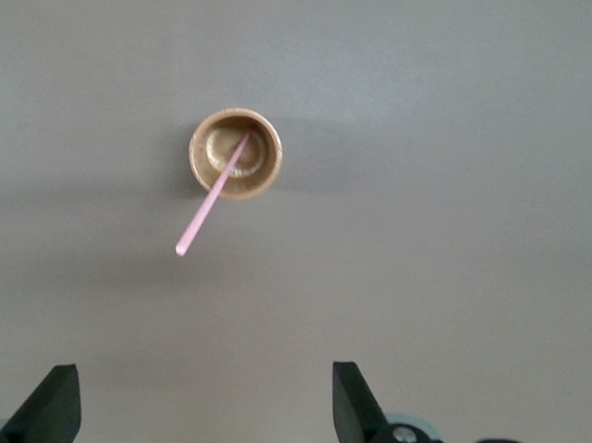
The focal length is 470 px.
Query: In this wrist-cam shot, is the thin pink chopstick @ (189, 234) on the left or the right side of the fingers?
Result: left
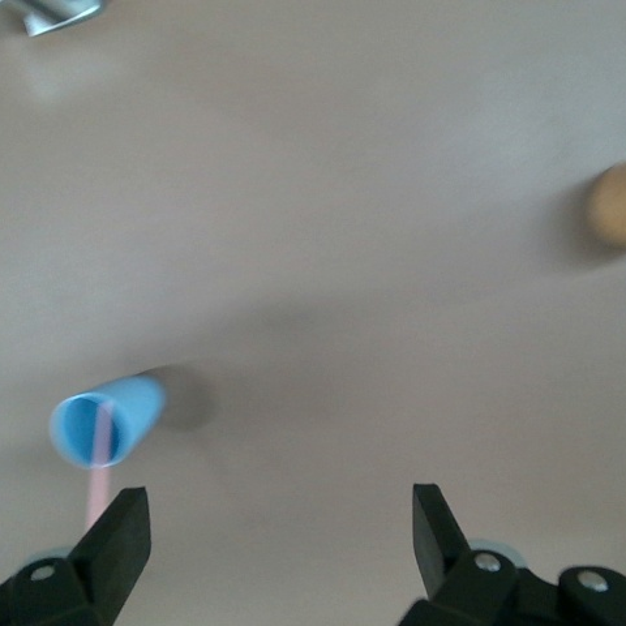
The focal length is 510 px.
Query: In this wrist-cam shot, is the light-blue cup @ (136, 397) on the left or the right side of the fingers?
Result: left
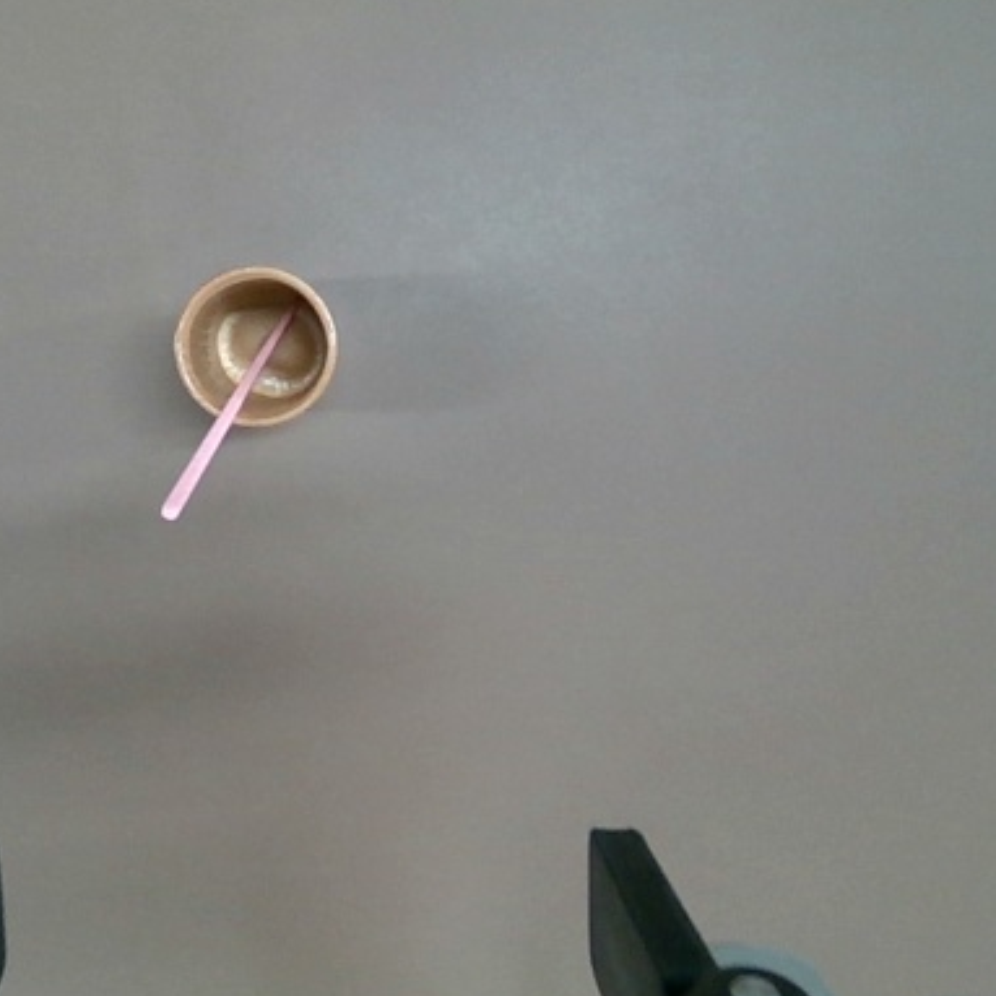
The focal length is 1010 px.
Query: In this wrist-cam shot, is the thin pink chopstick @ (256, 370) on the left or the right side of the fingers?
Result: left
